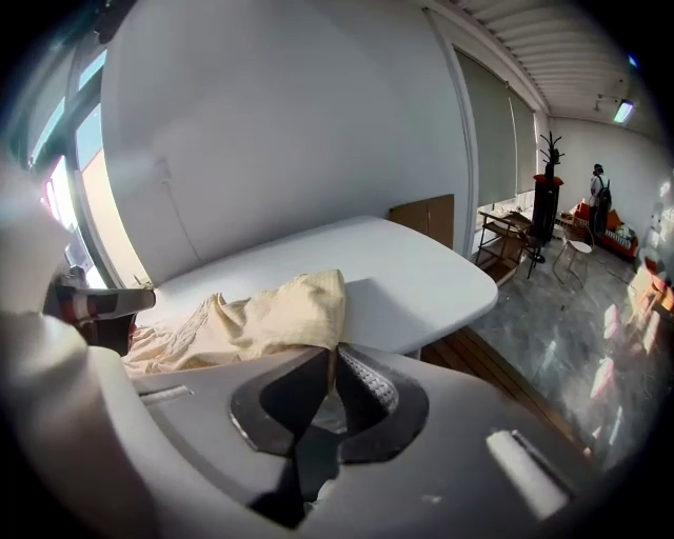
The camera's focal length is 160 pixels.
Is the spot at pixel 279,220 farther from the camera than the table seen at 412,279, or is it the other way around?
The spot at pixel 279,220.
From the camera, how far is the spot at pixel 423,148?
76.7 cm.
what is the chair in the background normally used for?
sitting on
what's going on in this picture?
a gripper is held over a white table with a crumpled cream-colored cloth on it, in a bright room with some furniture and a person in the background.
